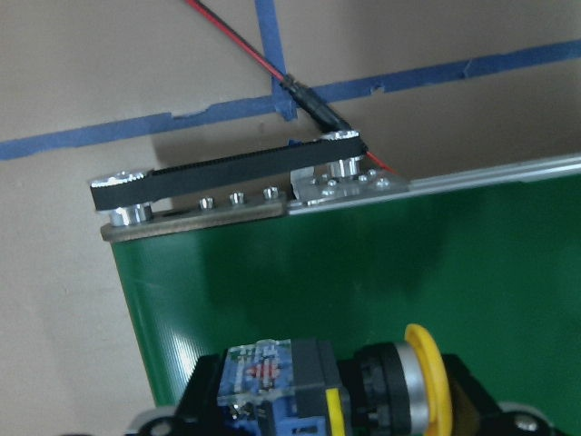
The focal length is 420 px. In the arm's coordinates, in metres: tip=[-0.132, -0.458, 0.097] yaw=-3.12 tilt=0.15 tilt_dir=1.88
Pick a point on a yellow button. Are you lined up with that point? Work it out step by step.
Yellow button: pixel (338, 380)
Going straight down, the gripper lands at: (317, 331)
Gap right in the image ≈ 0.000 m
Gap up in the image ≈ 0.017 m, ignoring height (the point only appears below the landing spot because of the viewpoint)
Image right, in the arm's axes = (cos(yaw), sin(yaw)) = (cos(-3.12), sin(-3.12)) = (-1.000, -0.022)
Image up, in the arm's axes = (-sin(yaw), cos(yaw)) = (0.022, -1.000)
Move = gap right × image right + gap up × image up = 0.000 × (-1.000, -0.022) + 0.017 × (0.022, -1.000) = (0.000, -0.017) m
Target = tip + move = (-0.132, -0.458) + (0.000, -0.017) = (-0.132, -0.475) m
Length of the move = √(0.000² + (-0.017)²) = 0.017 m
Lined up (within 0.02 m)? 0.017 < 0.02, so yes
